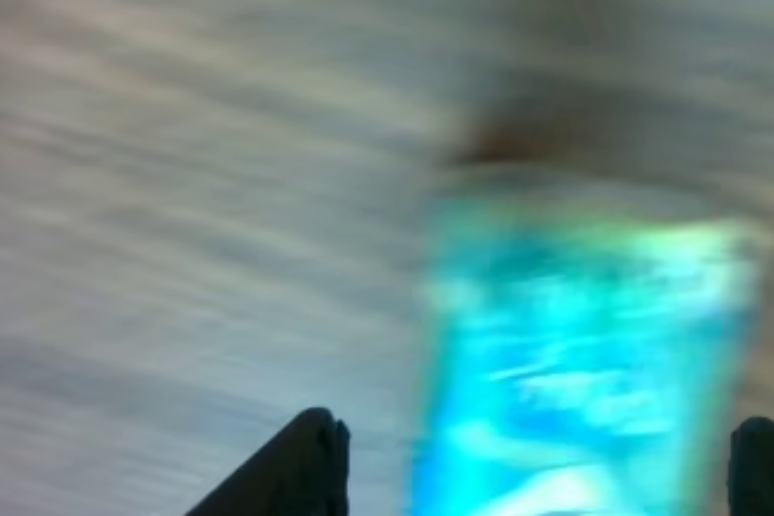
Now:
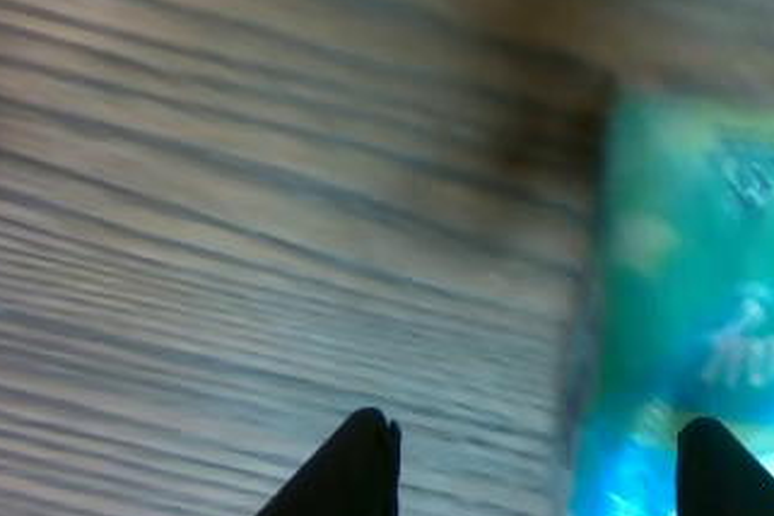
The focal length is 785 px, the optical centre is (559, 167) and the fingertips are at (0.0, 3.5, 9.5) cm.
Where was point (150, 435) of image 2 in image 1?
[98, 436]
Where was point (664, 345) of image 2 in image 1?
[488, 378]
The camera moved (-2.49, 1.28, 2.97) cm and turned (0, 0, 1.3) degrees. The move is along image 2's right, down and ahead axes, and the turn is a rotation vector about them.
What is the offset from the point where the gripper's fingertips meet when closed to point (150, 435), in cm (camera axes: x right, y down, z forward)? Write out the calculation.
Same point in image 1: (98, 436)
Lens distortion: small
Without the rotation = (98, 436) rotated by (0, 0, -1.3) degrees = (104, 446)
Disparity in x = 104 - 150 = -46 px
Pixels from centre = 104 - 559 = -455 px
Depth = (focal length × move right - pixels from centre × move ahead) / disparity = (785 × (-2.49) - (-455) × 2.97) / (-46) = (-1954.65 - (-1351.35)) / (-46) = -603.3 / (-46) = 13.1 cm
Right of the camera = (x - centre x) × depth / focal length = (150 - 559) × 13.1 / 785 = -6.8 cm
Down from the camera = (y - centre y) × depth / focal length = (435 - 167) × 13.1 / 785 = 4.5 cm
Offset = (right, down, depth) - fingertips = (-6.8, 4.5, 13.1) - (0.0, 3.5, 9.5) = (-6.8, 1.0, 3.6) cm
Between the fingers? no
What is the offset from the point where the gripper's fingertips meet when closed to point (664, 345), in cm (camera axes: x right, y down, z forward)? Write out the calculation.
Same point in image 1: (488, 378)
Lens distortion: small
Without the rotation = (488, 378) rotated by (0, 0, -1.3) degrees = (493, 380)
Disparity in x = 493 - 664 = -171 px
Pixels from centre = 493 - 559 = -66 px
Depth = (focal length × move right - pixels from centre × move ahead) / disparity = (785 × (-2.49) - (-66) × 2.97) / (-171) = (-1954.65 - (-196.02)) / (-171) = -1758.63 / (-171) = 10.3 cm
Right of the camera = (x - centre x) × depth / focal length = (664 - 559) × 10.3 / 785 = 1.4 cm
Down from the camera = (y - centre y) × depth / focal length = (345 - 167) × 10.3 / 785 = 2.3 cm
Offset = (right, down, depth) - fingertips = (1.4, 2.3, 10.3) - (0.0, 3.5, 9.5) = (1.4, -1.2, 0.8) cm
Between the fingers? maybe
